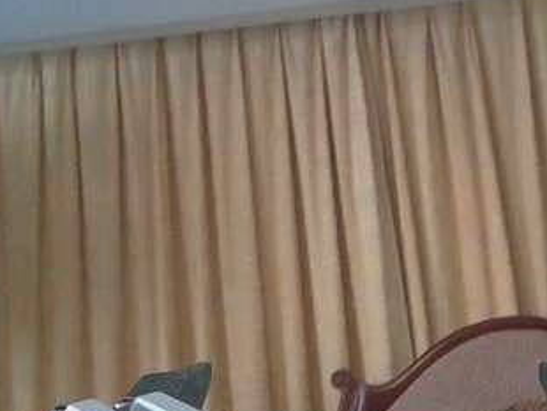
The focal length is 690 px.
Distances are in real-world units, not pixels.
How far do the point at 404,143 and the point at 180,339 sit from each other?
3.796 ft

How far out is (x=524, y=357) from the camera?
1935 mm

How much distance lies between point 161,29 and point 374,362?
5.074 ft

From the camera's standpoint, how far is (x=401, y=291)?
2.59 metres

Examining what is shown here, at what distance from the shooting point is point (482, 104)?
2692 mm

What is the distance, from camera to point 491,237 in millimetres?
2581

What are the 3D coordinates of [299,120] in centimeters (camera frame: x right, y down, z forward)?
(10.8, -33.7, 275.1)

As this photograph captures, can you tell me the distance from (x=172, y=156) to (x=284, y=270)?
658 millimetres

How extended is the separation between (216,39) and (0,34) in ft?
2.65

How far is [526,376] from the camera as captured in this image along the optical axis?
6.245 ft

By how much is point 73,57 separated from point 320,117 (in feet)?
3.50

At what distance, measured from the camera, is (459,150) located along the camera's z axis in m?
2.67

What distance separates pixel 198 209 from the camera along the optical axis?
276.0cm

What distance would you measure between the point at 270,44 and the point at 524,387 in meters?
1.67

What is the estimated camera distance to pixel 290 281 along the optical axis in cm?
265.3

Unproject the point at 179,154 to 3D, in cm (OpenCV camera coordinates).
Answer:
(-36.9, -20.5, 281.7)

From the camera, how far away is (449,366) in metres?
2.00

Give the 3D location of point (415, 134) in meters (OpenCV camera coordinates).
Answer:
(0.564, -0.279, 2.688)
